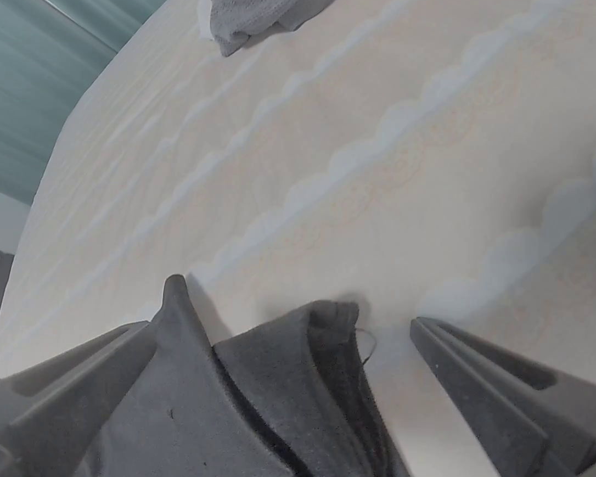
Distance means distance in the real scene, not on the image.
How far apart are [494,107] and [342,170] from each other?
7.6cm

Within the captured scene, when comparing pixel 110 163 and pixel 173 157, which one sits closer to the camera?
pixel 173 157

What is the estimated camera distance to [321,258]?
0.415 feet

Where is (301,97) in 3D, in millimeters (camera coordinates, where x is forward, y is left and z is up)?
(163, -3, 87)

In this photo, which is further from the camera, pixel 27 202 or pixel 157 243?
pixel 27 202

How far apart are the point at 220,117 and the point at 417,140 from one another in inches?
6.09

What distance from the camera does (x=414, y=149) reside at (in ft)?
0.383

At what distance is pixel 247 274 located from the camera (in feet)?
0.478

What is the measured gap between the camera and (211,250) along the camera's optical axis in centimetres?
16.5

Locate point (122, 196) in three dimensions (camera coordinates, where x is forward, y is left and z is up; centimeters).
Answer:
(26.5, 18.6, 3.9)

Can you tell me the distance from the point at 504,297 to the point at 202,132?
22.3cm

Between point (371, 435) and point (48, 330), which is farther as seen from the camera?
point (48, 330)

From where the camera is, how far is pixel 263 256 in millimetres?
144

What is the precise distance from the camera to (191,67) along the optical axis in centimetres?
28.1

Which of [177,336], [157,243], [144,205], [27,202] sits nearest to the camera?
[177,336]

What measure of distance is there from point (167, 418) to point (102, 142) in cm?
44.9

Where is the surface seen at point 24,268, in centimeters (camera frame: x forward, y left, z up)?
(50.8, 64.4, -10.3)

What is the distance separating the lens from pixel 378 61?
0.140m

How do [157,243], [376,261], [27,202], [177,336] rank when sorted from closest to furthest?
[376,261] → [177,336] → [157,243] → [27,202]

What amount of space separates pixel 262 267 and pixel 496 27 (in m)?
0.174

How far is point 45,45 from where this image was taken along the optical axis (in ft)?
2.905

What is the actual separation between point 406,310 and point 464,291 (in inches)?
0.86

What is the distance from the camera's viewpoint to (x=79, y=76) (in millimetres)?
1099
